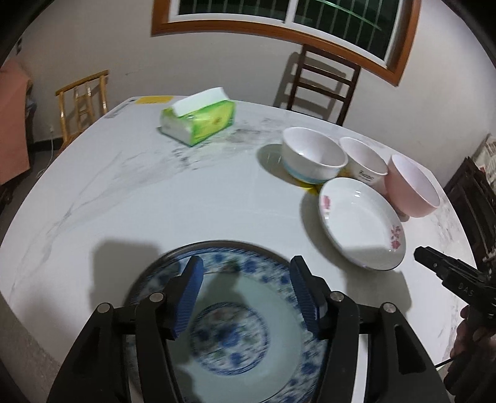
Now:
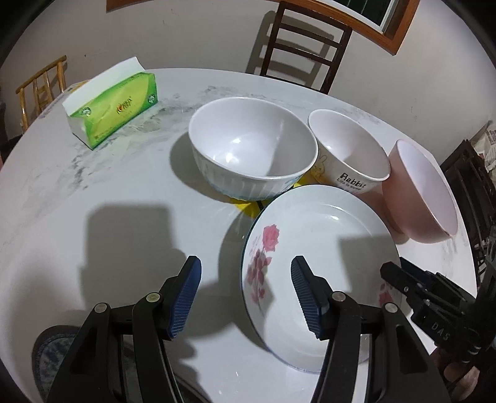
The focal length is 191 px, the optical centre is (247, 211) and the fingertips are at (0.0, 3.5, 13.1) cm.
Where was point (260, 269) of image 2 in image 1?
[325, 216]
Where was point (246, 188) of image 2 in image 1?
[315, 172]
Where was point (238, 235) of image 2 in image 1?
[309, 202]
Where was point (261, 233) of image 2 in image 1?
[322, 198]
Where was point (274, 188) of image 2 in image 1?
[327, 173]
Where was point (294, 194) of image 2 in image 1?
[335, 180]
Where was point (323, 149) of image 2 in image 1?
[349, 157]
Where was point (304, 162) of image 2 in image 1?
[340, 163]
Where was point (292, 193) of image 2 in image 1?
[334, 180]
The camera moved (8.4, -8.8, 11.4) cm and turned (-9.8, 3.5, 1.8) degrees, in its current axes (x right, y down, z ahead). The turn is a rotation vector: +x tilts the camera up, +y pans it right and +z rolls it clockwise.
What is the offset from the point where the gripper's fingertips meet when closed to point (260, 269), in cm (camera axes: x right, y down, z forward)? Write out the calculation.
Same point in image 1: (325, 216)
Lens distortion: small
Corrected for the turn = (325, 216) rotated by (9.8, -3.5, -1.8) degrees = (312, 181)
Disparity in y = 181 − 269 = -88 px
Pixels from centre = 181 − 211 = -30 px
Depth = (focal length × move down − pixels from centre × move ahead) / disparity = (191 × (-8.8) − (-30) × 11.4) / (-88) = (-1680.8 − (-342)) / (-88) = -1338.8 / (-88) = 15.2 cm
Right of the camera ≈ 1.1 cm
Down from the camera ≈ 4.8 cm
Offset = (right, down, depth) − fingertips = (1.1, 4.8, 15.2) − (0.0, 3.5, 13.1) = (1.1, 1.3, 2.1) cm
Between the fingers? no
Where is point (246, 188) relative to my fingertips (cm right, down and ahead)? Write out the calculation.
Same point in image 1: (315, 172)
Lens distortion: too large to triangulate
Depth by eye ≈ 14.1 cm
Right of the camera = (x − centre x) × depth / focal length = (246 − 247) × 14.1 / 191 = -0.1 cm
Down from the camera = (y − centre y) × depth / focal length = (188 − 211) × 14.1 / 191 = -1.7 cm
Offset = (right, down, depth) − fingertips = (-0.1, -1.7, 14.1) − (0.0, 3.5, 13.1) = (-0.1, -5.2, 1.0) cm
Between the fingers? no
